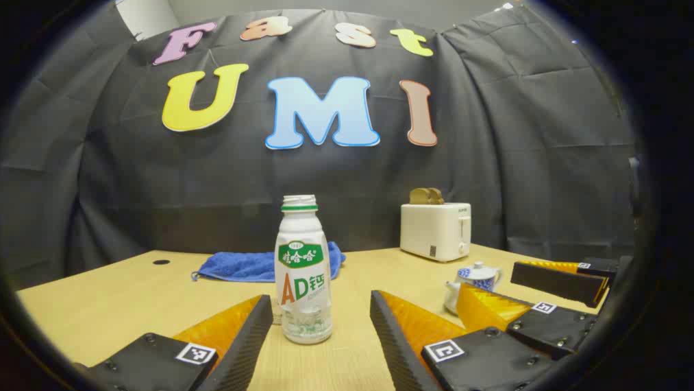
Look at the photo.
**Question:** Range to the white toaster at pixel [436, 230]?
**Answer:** Approximately 52.5 cm.

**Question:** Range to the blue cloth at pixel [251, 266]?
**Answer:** Approximately 46.4 cm.

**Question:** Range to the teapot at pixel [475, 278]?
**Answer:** Approximately 24.5 cm.

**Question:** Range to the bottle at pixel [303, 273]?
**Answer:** Approximately 20.7 cm.

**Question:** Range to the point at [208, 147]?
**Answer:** Approximately 59.5 cm.

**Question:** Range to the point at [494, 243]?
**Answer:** Approximately 80.8 cm.

